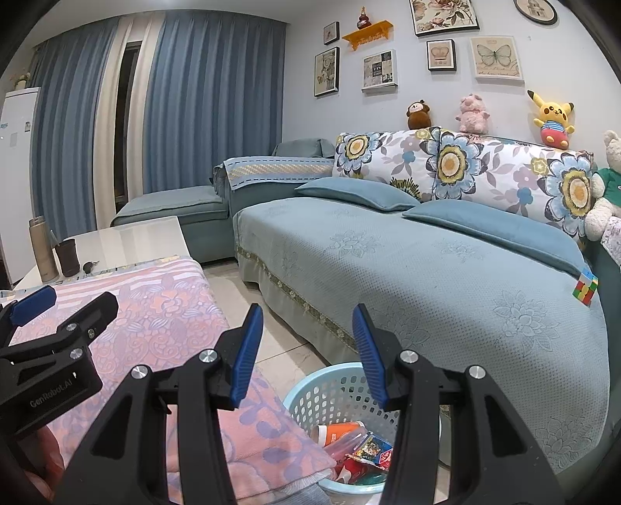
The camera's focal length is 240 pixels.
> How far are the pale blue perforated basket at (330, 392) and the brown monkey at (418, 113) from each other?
1.355 m
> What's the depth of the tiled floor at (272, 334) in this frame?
0.882 m
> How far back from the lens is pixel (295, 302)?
0.785 m
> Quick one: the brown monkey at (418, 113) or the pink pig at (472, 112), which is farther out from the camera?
the brown monkey
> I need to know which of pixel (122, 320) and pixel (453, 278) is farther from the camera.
pixel (453, 278)
